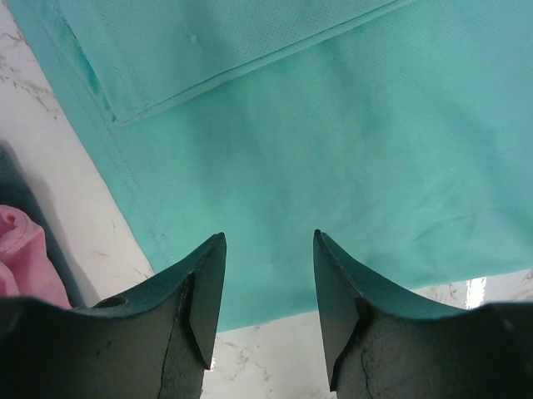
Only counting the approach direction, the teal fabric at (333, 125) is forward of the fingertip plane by 2.7 in.
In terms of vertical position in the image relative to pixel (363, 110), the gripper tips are further down.
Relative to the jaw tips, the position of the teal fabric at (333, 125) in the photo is higher.
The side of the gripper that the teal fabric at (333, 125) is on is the right.
